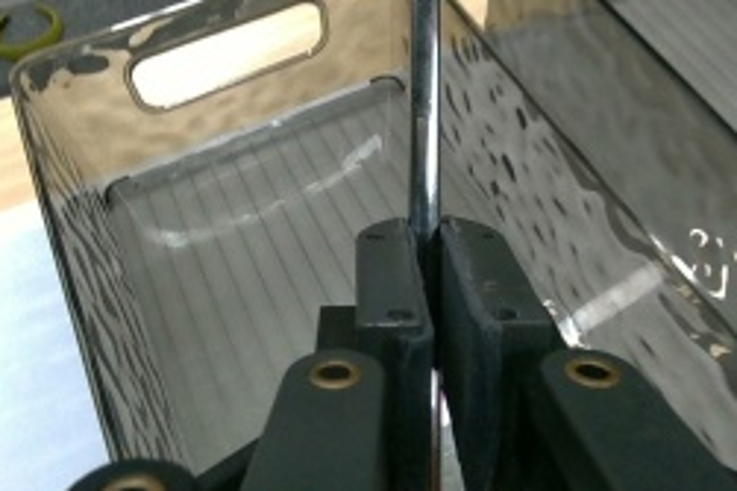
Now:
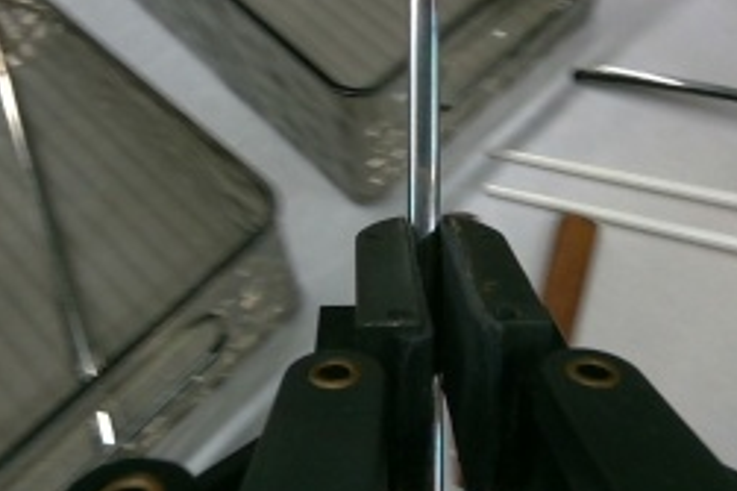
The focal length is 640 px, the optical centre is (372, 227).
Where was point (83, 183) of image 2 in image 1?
hidden
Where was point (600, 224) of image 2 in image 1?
out of view
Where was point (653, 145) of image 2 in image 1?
out of view
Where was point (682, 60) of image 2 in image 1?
out of view
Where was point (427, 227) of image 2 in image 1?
on the gripper
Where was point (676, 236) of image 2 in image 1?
out of view
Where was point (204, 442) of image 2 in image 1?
out of view
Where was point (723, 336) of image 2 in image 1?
out of view
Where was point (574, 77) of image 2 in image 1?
out of view
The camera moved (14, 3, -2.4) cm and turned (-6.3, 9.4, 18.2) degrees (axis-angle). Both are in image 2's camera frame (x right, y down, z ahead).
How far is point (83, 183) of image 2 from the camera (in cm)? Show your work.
Same point in image 1: hidden, so can't triangulate
Depth by eye: about 26.5 cm
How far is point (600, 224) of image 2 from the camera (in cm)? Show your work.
Same point in image 1: out of view, so can't triangulate
Depth by eye: about 25.1 cm
